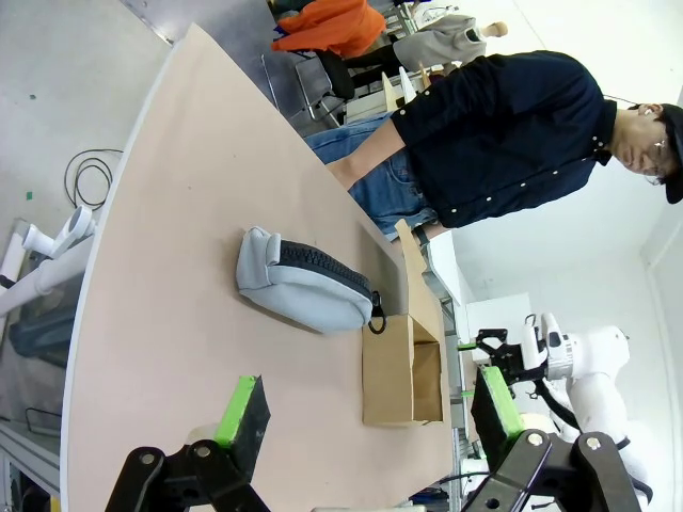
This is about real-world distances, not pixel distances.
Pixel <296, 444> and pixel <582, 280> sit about 3.55 m from each other.
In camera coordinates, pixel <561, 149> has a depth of 0.71 m.
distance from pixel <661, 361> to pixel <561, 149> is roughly 3.15 m
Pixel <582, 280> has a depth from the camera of 3.13 m.
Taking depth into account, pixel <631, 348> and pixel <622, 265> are 0.79 m apart.
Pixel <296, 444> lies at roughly 0.43 m from the camera.
